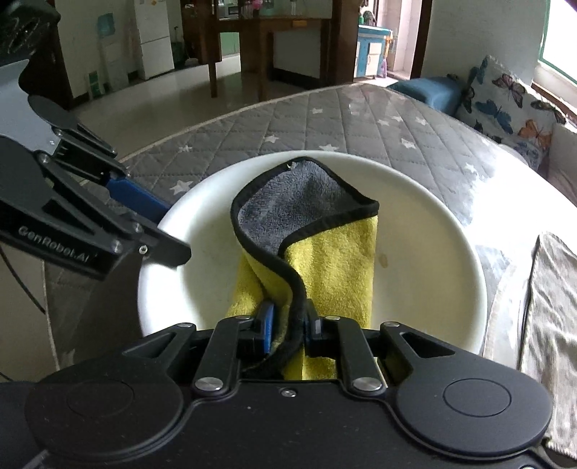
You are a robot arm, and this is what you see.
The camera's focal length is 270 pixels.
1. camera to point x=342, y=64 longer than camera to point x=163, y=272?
yes
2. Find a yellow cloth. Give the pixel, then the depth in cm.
x=335, y=252, 17 cm
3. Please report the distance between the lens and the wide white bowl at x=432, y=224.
about 19 cm
